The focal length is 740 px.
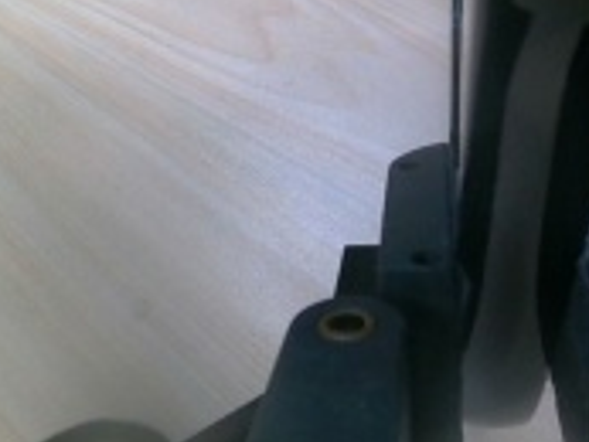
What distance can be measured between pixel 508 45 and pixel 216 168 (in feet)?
0.611

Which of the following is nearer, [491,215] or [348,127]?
[491,215]

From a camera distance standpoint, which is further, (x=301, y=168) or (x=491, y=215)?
(x=301, y=168)

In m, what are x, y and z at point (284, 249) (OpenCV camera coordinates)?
(-0.002, 0.008, 0.214)

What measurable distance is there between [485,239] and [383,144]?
0.486ft

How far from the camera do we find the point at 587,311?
0.076 meters

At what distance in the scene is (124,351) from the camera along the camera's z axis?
0.214m

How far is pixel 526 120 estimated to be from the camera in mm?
61

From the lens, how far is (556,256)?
0.074 meters

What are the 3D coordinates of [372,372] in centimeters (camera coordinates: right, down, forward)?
(0.7, 1.3, 6.6)

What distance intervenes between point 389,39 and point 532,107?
7.48 inches

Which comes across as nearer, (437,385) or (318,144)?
(437,385)

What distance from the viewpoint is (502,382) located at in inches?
3.63

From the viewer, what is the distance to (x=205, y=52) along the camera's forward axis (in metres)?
0.268

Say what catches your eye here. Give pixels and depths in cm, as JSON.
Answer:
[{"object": "table", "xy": [49, 96], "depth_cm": 28.2}]

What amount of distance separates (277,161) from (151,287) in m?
0.051

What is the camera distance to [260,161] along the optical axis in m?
0.233

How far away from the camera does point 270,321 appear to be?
0.666 ft
